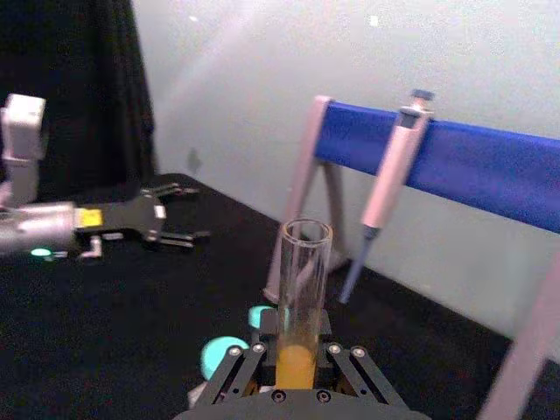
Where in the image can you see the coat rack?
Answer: Not found
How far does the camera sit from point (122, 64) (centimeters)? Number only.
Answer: 89.5
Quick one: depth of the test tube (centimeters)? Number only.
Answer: 11.8
